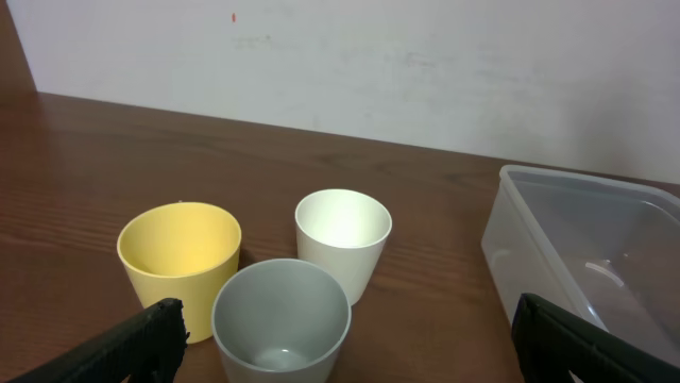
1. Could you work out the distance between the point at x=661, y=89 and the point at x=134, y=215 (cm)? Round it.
Best guess: 77 centimetres.
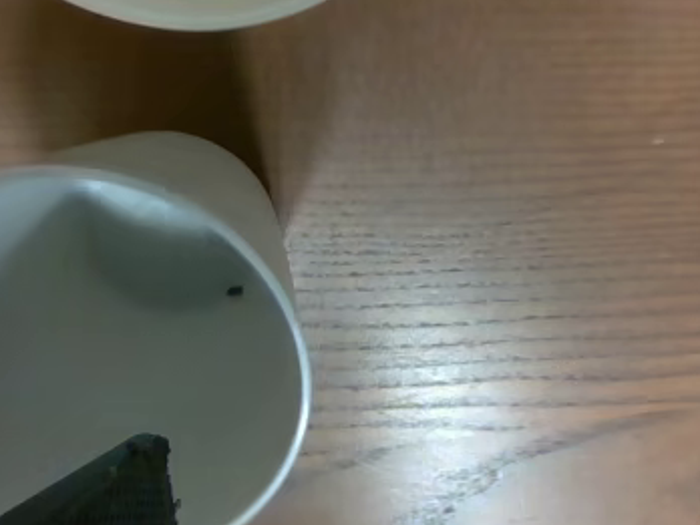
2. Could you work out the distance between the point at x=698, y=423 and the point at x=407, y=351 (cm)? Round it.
Best guess: 11 centimetres.
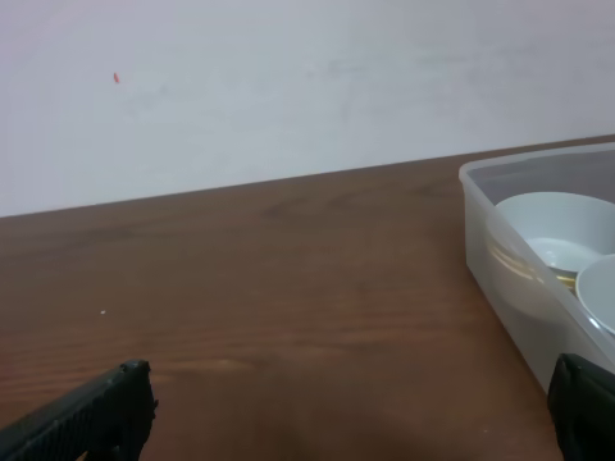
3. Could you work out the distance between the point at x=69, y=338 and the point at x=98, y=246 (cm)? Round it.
Best guess: 16 centimetres.
